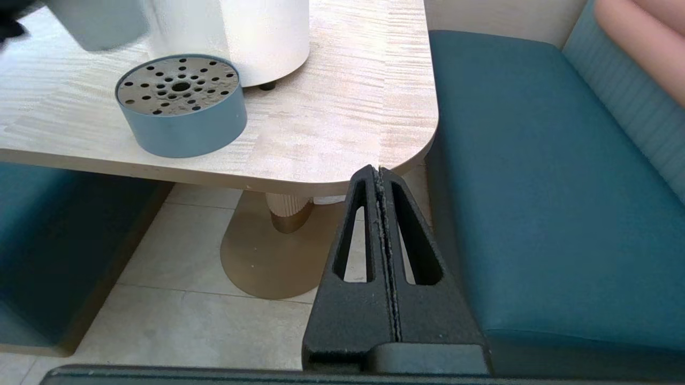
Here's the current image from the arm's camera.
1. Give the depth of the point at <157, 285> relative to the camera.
1033 millimetres
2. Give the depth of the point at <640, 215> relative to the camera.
726 millimetres
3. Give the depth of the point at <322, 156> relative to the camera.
354 millimetres
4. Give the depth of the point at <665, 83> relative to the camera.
837 millimetres
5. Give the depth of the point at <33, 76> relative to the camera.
443 millimetres
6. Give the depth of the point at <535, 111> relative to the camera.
978 millimetres
